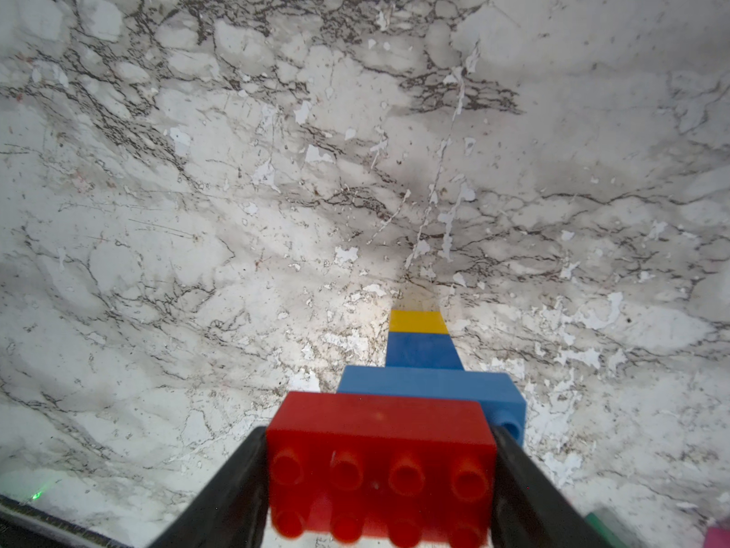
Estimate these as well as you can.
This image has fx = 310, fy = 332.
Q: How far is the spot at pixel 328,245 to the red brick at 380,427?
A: 5.2 in
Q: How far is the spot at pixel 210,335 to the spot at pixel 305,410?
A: 6.3 in
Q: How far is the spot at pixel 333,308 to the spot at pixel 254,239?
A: 2.6 in
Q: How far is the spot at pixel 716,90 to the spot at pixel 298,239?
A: 9.5 in
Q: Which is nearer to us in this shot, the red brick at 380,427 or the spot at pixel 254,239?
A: the red brick at 380,427
